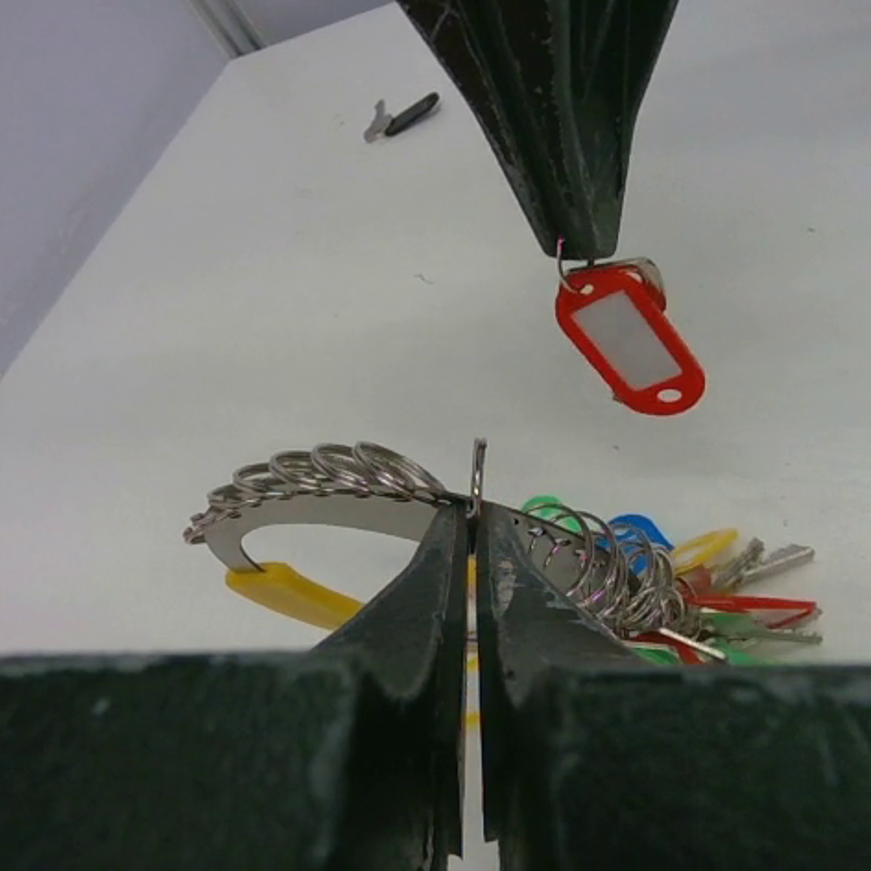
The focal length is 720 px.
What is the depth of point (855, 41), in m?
0.363
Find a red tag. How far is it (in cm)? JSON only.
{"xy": [611, 316], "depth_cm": 16.0}
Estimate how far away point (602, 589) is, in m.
0.166
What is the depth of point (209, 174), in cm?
61.3
